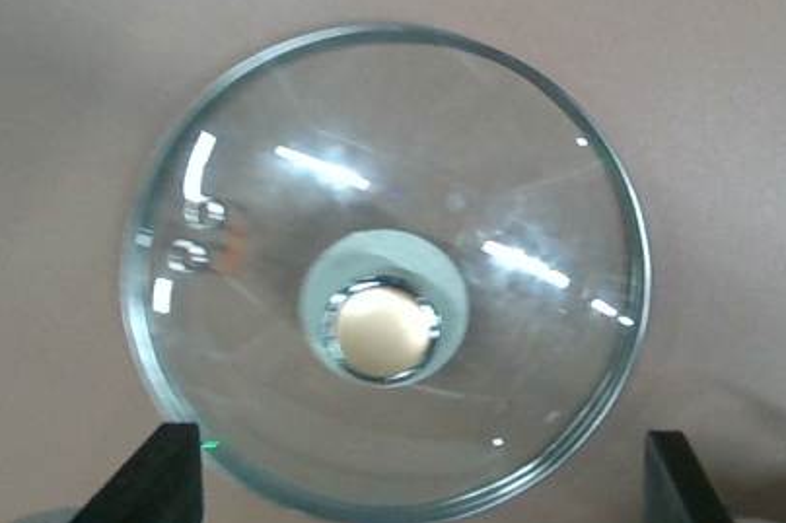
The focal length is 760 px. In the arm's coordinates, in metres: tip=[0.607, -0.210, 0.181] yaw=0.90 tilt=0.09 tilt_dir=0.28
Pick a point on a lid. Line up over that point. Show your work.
Lid: pixel (485, 199)
Spot straight below the gripper: (420, 299)
Offset right in the picture: about 0.030 m
Offset up in the picture: about 0.029 m
Picture right, in the arm's axes = (cos(yaw), sin(yaw)) = (cos(0.90), sin(0.90)) = (0.622, 0.783)
Picture up, in the arm's axes = (-sin(yaw), cos(yaw)) = (-0.783, 0.622)
Move = offset right * picture right + offset up * picture up = 0.030 * (0.622, 0.783) + 0.029 * (-0.783, 0.622) = (-0.004, 0.042) m
New position = tip + move = (0.607, -0.210) + (-0.004, 0.042) = (0.603, -0.168) m
Distance to move = sqrt((-0.004)^2 + 0.042^2) = 0.042 m
Lined up before the move (within 0.02 m)? 0.042 >= 0.02, so no
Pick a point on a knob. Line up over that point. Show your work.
Knob: pixel (384, 325)
Spot straight below the gripper: (420, 299)
Offset right in the picture: about -0.015 m
Offset up in the picture: about -0.009 m
Picture right, in the arm's axes = (cos(yaw), sin(yaw)) = (cos(0.90), sin(0.90)) = (0.622, 0.783)
Picture up, in the arm's axes = (-sin(yaw), cos(yaw)) = (-0.783, 0.622)
Move = offset right * picture right + offset up * picture up = -0.015 * (0.622, 0.783) + (-0.009) * (-0.783, 0.622) = (-0.002, -0.017) m
New position = tip + move = (0.607, -0.210) + (-0.002, -0.017) = (0.605, -0.227) m
Distance to move = sqrt((-0.002)^2 + (-0.017)^2) = 0.017 m
Lined up before the move (within 0.02 m)? 0.017 < 0.02, so yes
